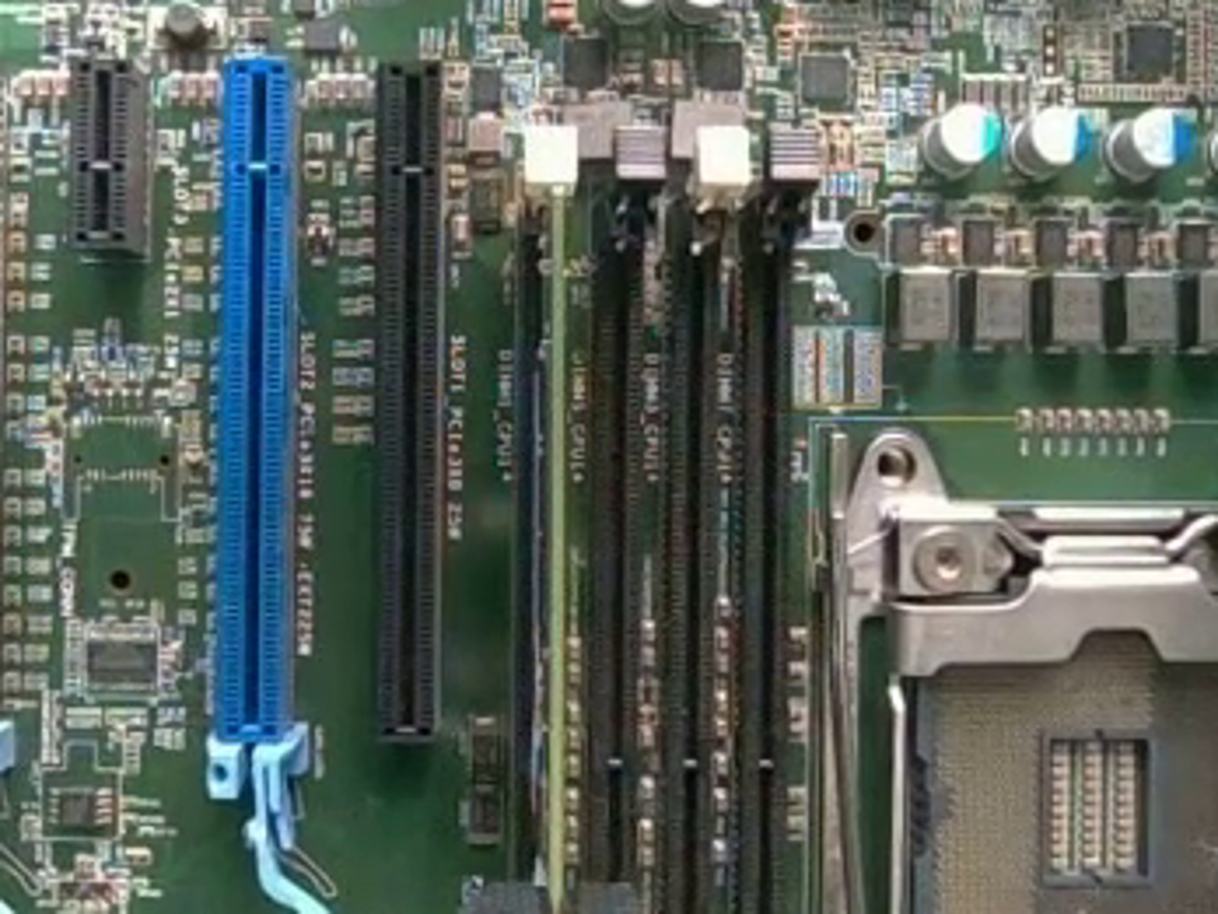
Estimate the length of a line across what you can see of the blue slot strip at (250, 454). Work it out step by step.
Actual span ≈ 11.0 cm
Edges: (231, 58), (273, 901)
Apparent span = sqrt((273 - 231)^2 + (901 - 58)^2) = 844 px
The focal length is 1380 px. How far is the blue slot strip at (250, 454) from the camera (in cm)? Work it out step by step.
Distance = focal length * actual span / apparent span = 1380 * 11.0 / 844 = 18.0 cm
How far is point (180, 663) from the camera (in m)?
0.19
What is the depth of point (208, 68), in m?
0.19
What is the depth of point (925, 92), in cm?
19.5
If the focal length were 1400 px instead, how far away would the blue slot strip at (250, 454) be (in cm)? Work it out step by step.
Distance = focal length * actual span / apparent span = 1400 * 11.0 / 844 = 18.2 cm
